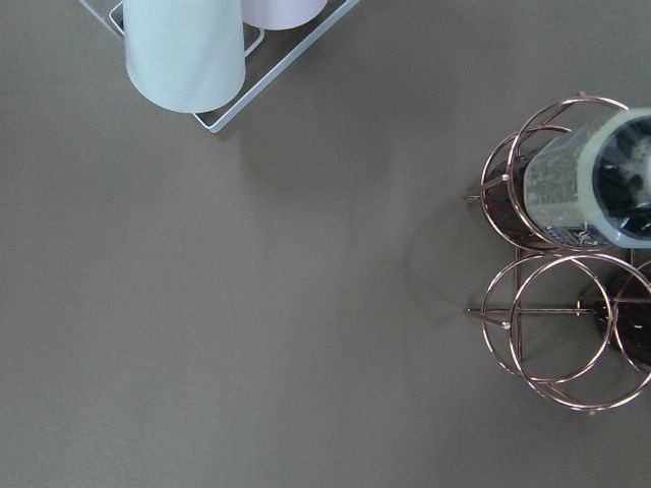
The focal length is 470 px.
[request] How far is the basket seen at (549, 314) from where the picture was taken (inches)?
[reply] 14.9
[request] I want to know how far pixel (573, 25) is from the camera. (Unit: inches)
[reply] 15.0
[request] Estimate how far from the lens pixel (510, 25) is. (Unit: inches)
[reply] 15.2
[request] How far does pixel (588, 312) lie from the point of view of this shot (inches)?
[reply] 14.7
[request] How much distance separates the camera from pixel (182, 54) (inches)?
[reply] 10.5
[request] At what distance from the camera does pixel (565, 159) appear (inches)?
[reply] 8.8
